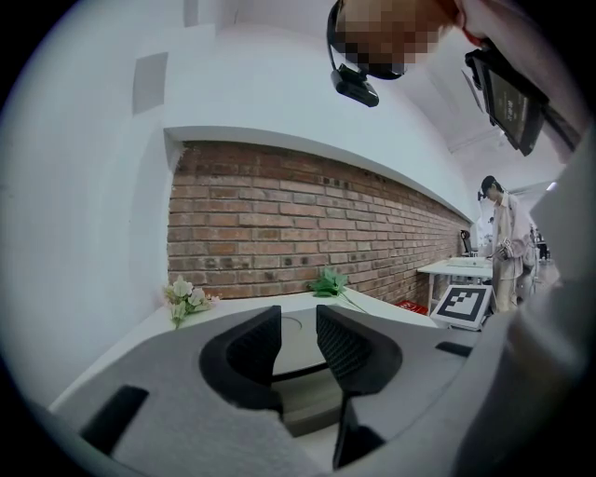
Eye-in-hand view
<question>If I'm looking through this camera, how far away is the box at (301, 347)?</question>
<answer>Roughly 20.5 centimeters.</answer>
<question>Let me know the depth of point (237, 277).</question>
<answer>Roughly 52.9 centimeters.</answer>
<question>What is the distance between the camera and point (266, 265)?</question>
<answer>Roughly 57.5 centimeters.</answer>
